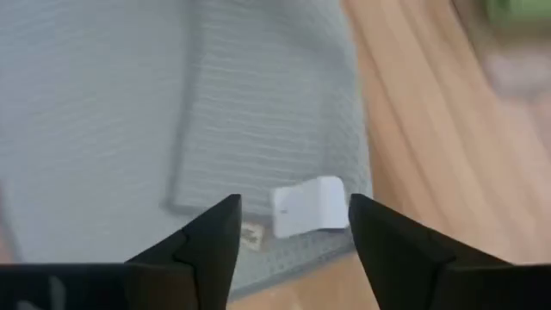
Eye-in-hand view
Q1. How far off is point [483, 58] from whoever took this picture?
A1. 20.5 centimetres

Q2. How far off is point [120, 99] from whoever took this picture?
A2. 20.3 centimetres

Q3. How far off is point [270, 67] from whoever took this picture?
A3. 20.5 centimetres

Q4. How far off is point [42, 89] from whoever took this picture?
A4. 20.4 centimetres

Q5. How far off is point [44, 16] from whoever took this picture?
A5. 20.8 centimetres

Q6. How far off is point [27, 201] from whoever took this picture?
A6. 19.8 centimetres

